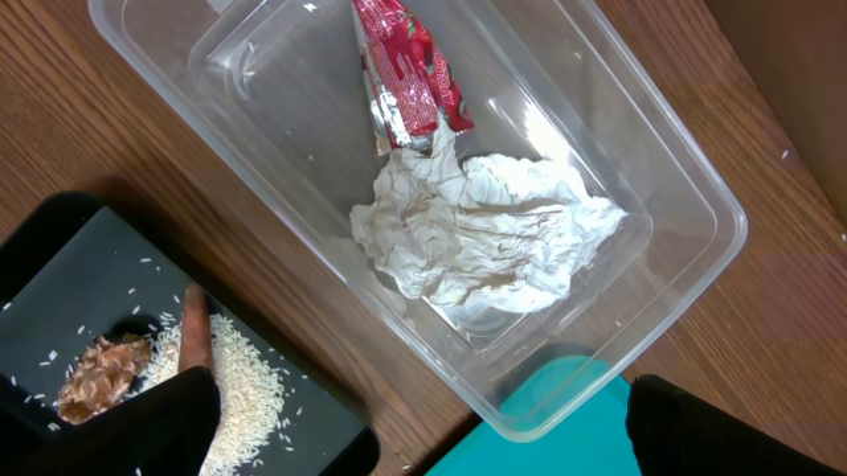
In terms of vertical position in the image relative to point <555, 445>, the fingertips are further up.
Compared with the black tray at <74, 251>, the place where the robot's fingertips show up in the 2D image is lower.
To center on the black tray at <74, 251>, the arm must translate left.
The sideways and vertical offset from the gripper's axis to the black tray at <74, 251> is 9.4 inches left and 2.5 inches down.
